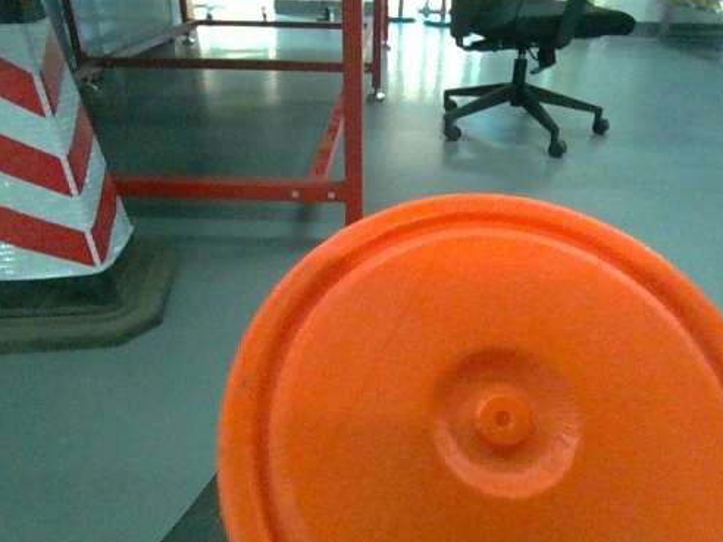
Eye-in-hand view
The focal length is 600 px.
From where the picture was taken, the surface at (526,266) is about 6.5 cm away.
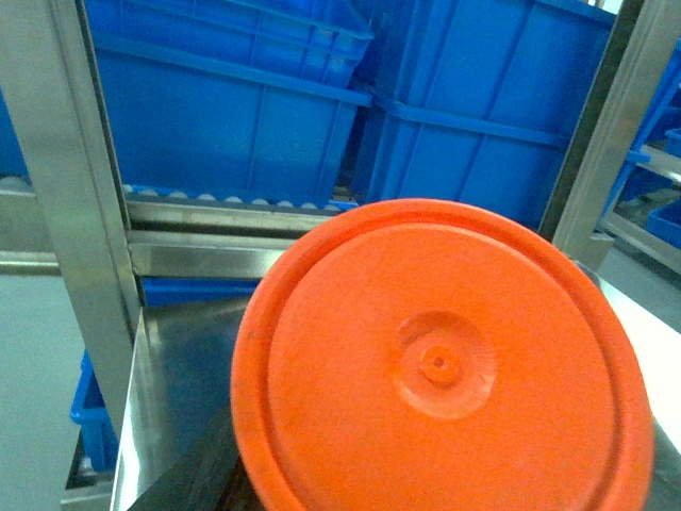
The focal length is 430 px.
From where the picture was taken, the capacitor @ (442,367) is about 6.7 cm away.
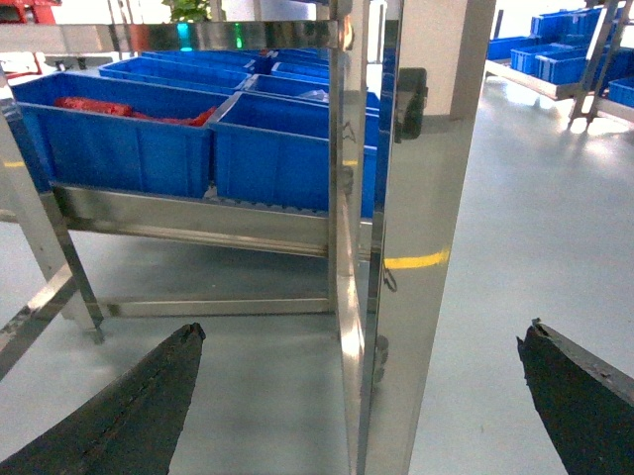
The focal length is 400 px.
From where the picture was taken, the steel post @ (416,197) is about 19.8 cm away.
